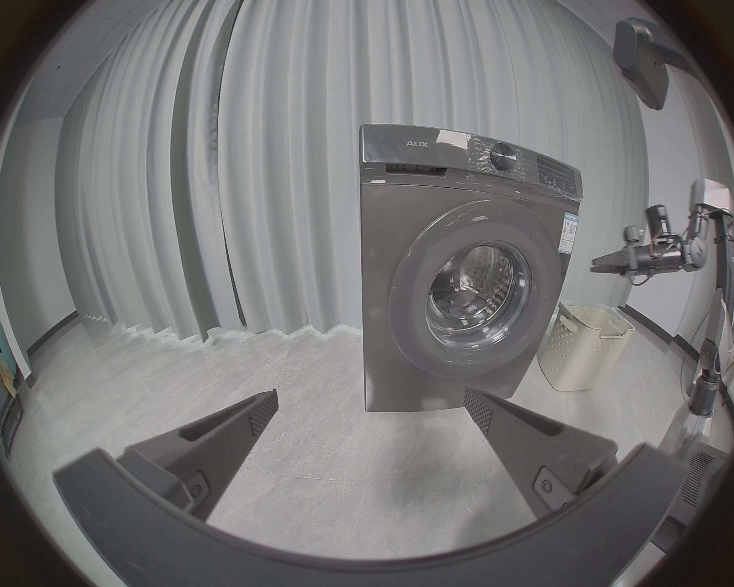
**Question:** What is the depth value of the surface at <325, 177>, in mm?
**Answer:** 874

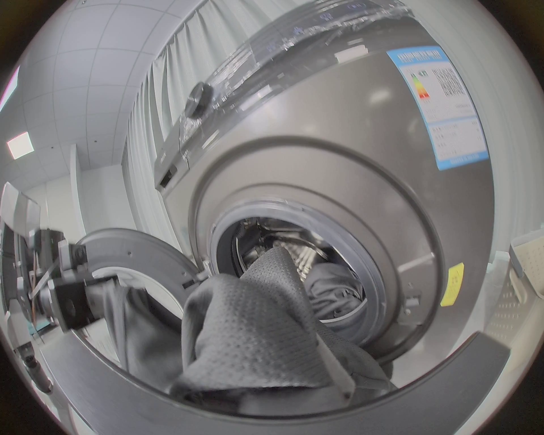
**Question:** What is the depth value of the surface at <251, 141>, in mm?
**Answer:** 169

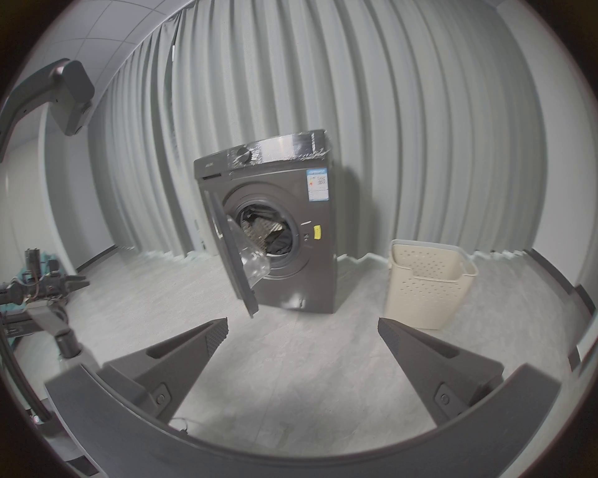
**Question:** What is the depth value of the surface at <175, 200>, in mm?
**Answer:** 1347

